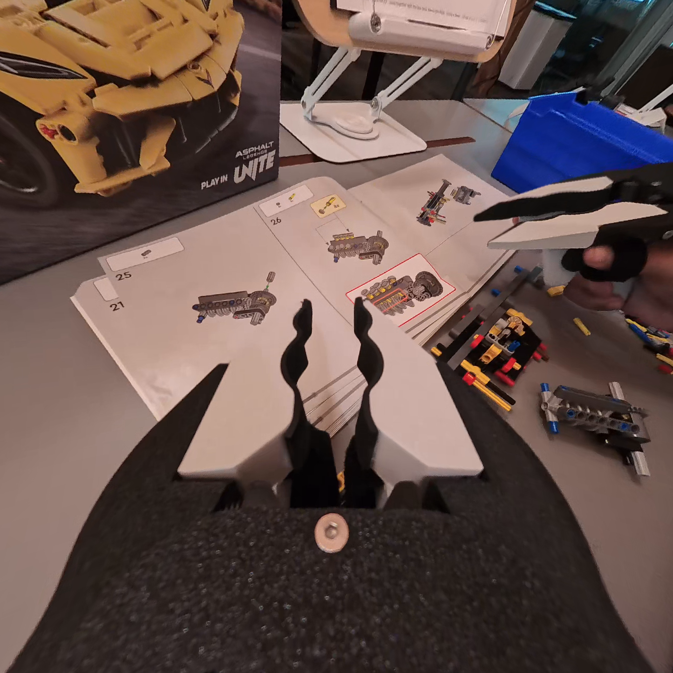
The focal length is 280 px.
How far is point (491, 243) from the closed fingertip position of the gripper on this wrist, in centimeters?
14.9

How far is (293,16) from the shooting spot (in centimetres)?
168.1

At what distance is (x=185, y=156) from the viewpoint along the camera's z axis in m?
0.230

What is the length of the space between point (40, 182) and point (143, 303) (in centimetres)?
8.7

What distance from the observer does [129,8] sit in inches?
6.21

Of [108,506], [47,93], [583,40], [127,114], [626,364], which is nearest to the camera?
[108,506]

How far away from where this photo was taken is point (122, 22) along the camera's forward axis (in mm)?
159

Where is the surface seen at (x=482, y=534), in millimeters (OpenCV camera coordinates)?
(26, 35, 50)

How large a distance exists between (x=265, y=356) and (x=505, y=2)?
0.522 meters

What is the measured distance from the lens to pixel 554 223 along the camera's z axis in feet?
0.664

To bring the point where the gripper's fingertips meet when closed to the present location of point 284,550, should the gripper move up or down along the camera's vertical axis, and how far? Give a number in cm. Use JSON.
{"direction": "down", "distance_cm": 5.0}

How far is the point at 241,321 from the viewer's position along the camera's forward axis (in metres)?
0.211

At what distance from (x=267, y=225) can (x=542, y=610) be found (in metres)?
0.280

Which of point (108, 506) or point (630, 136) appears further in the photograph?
point (630, 136)

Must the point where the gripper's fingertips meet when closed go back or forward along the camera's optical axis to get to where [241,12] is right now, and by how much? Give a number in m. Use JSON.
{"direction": "forward", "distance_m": 0.049}

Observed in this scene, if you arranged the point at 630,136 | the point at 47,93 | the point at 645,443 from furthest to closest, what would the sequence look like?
the point at 630,136
the point at 645,443
the point at 47,93

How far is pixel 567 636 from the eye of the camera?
0.129 ft

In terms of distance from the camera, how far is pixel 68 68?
154mm

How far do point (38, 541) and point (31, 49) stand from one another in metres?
0.236

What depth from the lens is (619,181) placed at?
8.72 inches

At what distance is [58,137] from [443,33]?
378mm

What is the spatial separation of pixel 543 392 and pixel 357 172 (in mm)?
335

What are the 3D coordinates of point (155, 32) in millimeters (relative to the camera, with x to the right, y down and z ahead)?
(-110, -185, 172)

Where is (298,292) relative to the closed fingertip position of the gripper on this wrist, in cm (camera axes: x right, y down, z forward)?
(-3.2, -2.2, 8.3)

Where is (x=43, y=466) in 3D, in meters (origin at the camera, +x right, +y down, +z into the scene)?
(-0.147, 0.066, 0.142)

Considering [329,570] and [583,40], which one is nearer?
[329,570]
